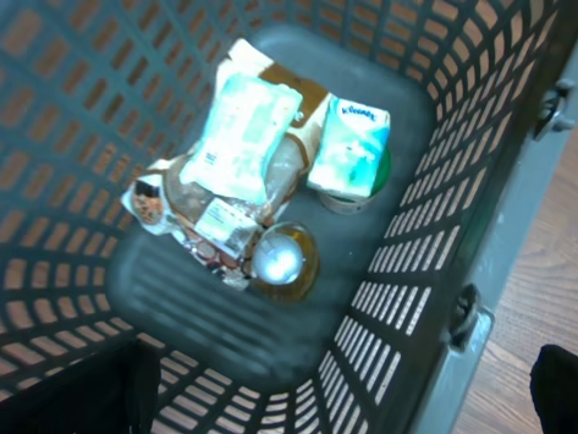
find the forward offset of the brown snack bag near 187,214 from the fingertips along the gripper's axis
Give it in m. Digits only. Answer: 0.267
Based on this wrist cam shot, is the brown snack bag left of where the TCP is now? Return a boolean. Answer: True
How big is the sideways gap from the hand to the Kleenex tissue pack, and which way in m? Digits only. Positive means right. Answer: +0.009
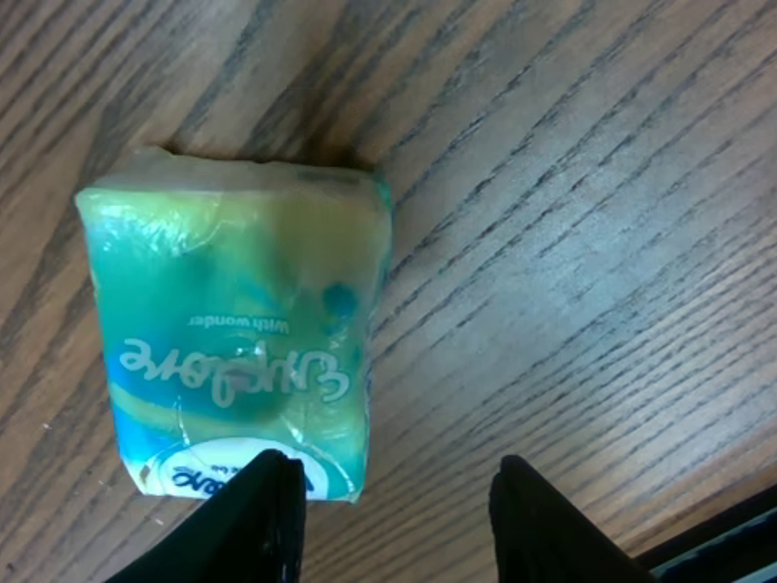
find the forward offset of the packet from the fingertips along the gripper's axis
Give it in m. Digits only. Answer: 0.012
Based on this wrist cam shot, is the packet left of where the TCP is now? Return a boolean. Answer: True
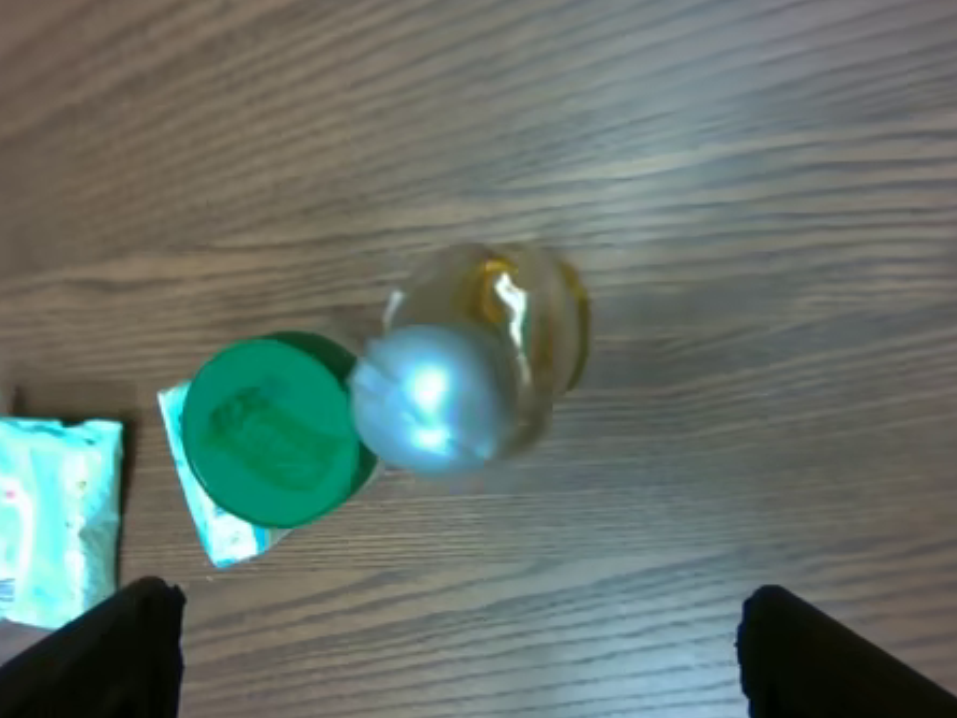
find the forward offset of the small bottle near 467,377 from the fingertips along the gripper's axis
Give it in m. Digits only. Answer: 0.050
